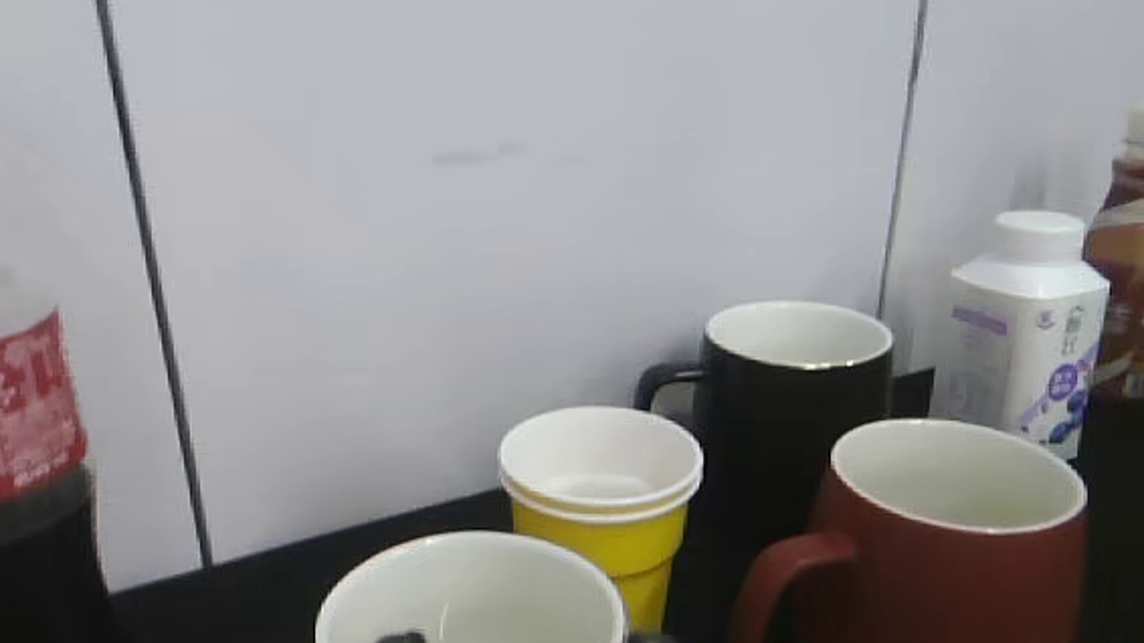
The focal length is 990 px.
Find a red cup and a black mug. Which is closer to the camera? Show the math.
Red cup: at (934, 573), depth: about 32.4 cm
Black mug: at (791, 373), depth: about 43.7 cm
Depths: 32.4 < 43.7
Closer: red cup
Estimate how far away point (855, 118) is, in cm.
55.7
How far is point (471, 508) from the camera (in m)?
0.51
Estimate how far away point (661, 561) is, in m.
0.37
